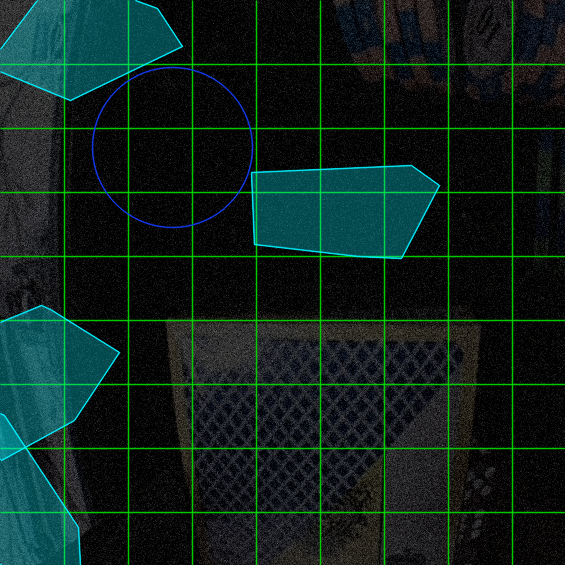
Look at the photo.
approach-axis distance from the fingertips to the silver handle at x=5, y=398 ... 8mm
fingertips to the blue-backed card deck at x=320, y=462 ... 4mm to the left, then 13mm up, then 2mm back
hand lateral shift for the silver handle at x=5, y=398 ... 93mm to the left
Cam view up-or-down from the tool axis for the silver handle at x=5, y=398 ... up
